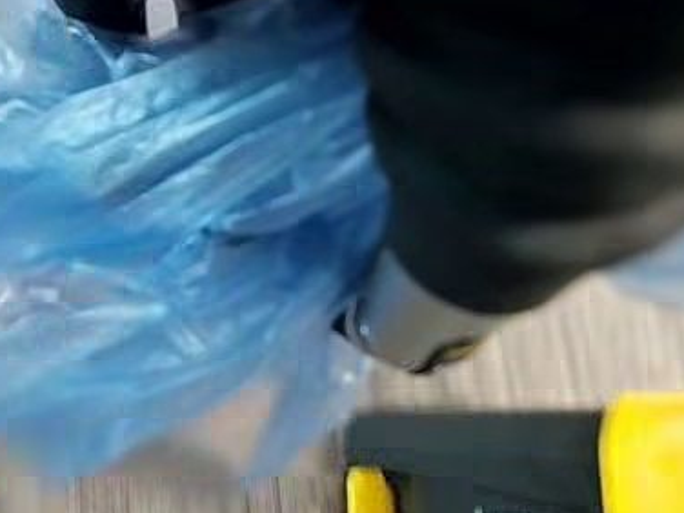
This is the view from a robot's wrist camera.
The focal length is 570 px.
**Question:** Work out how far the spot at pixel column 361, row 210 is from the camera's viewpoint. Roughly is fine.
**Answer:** 10 cm.

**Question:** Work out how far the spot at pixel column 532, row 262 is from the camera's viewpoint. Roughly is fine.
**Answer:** 7 cm.

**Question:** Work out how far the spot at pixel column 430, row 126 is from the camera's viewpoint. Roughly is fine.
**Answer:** 6 cm.

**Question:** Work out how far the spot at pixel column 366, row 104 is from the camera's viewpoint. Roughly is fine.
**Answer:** 8 cm.

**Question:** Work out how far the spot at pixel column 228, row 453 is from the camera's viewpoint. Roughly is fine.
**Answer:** 14 cm.

